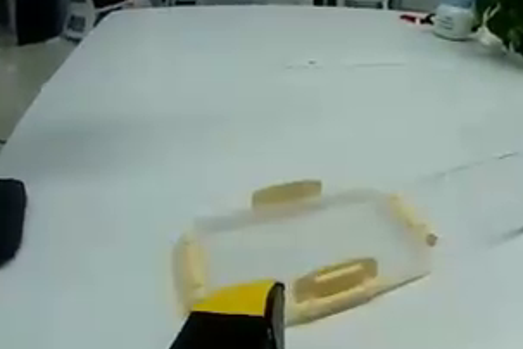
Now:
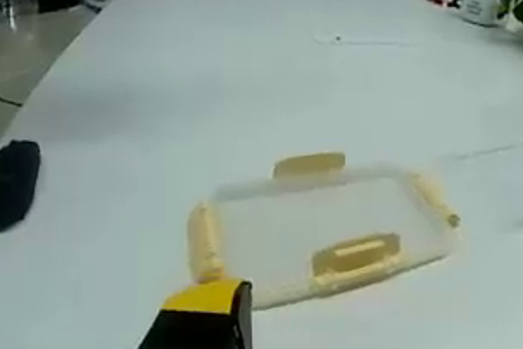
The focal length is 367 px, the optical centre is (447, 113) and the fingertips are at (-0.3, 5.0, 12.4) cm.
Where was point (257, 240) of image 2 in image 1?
[239, 269]
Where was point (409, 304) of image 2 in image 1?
[391, 325]
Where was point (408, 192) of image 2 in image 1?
[385, 214]
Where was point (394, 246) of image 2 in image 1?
[372, 269]
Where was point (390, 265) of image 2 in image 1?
[370, 287]
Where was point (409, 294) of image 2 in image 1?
[390, 315]
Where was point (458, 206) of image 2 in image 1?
[436, 225]
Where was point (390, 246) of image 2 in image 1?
[369, 269]
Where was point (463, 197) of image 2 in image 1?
[441, 216]
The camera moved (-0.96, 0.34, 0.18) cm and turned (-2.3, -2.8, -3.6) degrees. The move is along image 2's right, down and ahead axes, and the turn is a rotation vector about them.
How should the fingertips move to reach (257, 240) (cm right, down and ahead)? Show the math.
Match in image 1: (239, 269)
Lens distortion: too large to triangulate
Estimated depth ≈ 22.2 cm
Right of the camera ≈ -13.4 cm
Down from the camera ≈ 8.9 cm
From the fingertips = (right, down, depth) - fingertips = (-13.4, 8.9, 22.2) - (-0.3, 5.0, 12.4) = (-13.1, 3.9, 9.8) cm
Between the fingers? no
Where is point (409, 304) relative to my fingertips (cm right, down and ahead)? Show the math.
Match in image 1: (391, 325)
Lens distortion: too large to triangulate
Estimated depth ≈ 21.2 cm
Right of the camera ≈ -2.4 cm
Down from the camera ≈ 12.3 cm
From the fingertips = (right, down, depth) - fingertips = (-2.4, 12.3, 21.2) - (-0.3, 5.0, 12.4) = (-2.1, 7.3, 8.8) cm
Between the fingers? no
